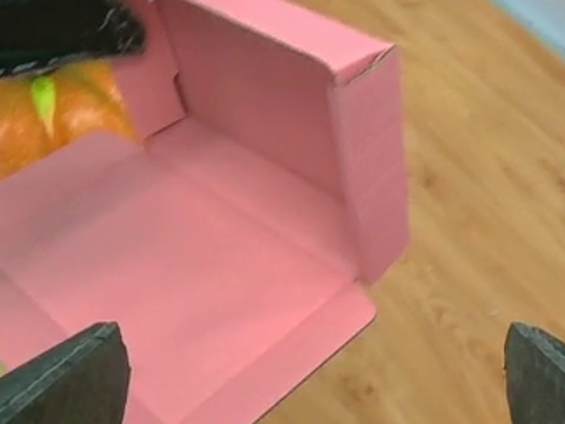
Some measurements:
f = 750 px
1. ok so pixel (28, 183) and pixel (393, 33), which one is further away from the camera in this shot
Pixel (393, 33)
2. For this image, determine the depth of the box at (181, 240). Use inches. Round it. Write numbers in words.
Eleven inches
3. distance camera pixel (320, 183)
Use inches. Round it. Write numbers in words.
Eleven inches
4. Which is nearer to the camera, would you say: pixel (131, 280) or pixel (362, 185)?
Pixel (362, 185)
